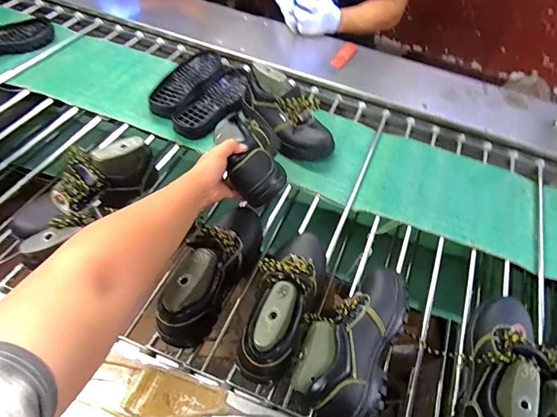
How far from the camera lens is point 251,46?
4.232 ft

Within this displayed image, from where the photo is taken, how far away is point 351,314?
557mm

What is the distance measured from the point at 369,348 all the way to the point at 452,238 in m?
0.374

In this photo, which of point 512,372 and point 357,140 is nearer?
point 512,372

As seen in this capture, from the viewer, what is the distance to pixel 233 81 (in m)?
1.057

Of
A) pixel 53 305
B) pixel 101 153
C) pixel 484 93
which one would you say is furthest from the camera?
pixel 484 93

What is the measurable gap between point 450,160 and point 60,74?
3.561ft

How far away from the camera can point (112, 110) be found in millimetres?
993

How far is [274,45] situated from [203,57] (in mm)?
278

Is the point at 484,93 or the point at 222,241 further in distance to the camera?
the point at 484,93

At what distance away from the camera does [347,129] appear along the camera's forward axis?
98.6 centimetres

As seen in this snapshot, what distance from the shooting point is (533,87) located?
152.0 centimetres

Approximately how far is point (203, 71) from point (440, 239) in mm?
817

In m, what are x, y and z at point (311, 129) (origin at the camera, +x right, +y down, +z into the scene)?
(0.079, -0.186, 0.877)

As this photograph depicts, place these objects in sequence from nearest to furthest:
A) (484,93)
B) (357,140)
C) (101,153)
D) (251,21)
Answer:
(101,153)
(357,140)
(484,93)
(251,21)

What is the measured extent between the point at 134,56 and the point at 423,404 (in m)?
1.405

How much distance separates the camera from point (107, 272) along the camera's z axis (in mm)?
364

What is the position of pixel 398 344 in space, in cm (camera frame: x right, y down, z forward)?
(37.4, 42.6, 108.4)

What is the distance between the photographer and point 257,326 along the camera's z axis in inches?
19.09

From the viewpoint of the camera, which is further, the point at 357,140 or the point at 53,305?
the point at 357,140

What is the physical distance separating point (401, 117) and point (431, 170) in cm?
21.1

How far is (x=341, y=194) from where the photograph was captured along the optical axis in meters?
0.845

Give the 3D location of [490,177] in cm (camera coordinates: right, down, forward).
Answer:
(54.7, -8.0, 91.8)
